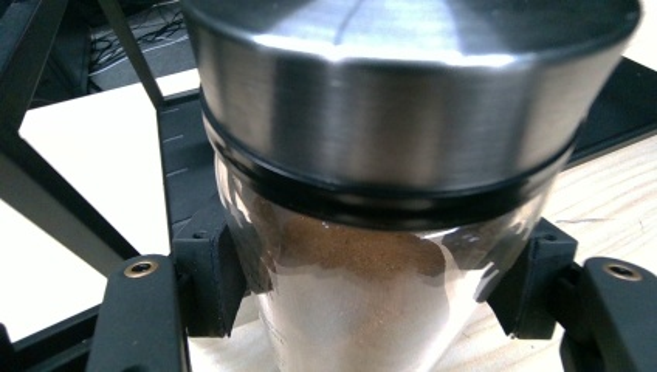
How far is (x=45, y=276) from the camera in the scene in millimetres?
229

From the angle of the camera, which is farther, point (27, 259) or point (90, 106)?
point (90, 106)

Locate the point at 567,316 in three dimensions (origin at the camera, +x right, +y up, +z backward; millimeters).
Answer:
(51, -28, -71)

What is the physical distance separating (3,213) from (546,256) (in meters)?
0.364

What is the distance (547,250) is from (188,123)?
0.958ft

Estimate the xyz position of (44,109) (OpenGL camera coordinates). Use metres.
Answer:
(-0.306, 0.083, -0.359)

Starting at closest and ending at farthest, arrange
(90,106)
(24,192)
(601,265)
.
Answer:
1. (601,265)
2. (24,192)
3. (90,106)

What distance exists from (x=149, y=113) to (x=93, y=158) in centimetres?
6.9

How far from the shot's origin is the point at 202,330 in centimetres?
7.7

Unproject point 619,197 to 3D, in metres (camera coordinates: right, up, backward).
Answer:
(0.209, -0.008, -0.240)

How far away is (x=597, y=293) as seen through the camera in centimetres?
6.1

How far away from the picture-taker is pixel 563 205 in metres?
0.238

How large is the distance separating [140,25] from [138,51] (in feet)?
7.278

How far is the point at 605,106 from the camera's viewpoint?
279 millimetres

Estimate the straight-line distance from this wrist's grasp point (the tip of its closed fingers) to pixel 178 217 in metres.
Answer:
0.165

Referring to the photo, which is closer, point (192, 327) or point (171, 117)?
point (192, 327)

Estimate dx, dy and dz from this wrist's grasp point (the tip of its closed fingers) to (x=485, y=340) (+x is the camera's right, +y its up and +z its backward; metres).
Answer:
(0.080, -0.080, -0.077)

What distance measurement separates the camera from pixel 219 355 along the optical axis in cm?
19.4

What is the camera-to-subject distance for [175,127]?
295mm

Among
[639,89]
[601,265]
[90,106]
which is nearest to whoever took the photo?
[601,265]

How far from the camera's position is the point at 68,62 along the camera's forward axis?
159.3 cm

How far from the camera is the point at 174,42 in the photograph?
2079 mm

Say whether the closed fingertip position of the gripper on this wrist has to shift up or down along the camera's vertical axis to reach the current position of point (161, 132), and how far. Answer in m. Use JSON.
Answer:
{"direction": "up", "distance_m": 0.055}

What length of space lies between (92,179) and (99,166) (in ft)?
0.046

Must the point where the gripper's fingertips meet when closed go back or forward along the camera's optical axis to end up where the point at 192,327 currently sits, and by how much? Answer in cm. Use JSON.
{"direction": "back", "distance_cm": 3.7}

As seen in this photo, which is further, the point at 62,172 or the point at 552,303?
the point at 62,172
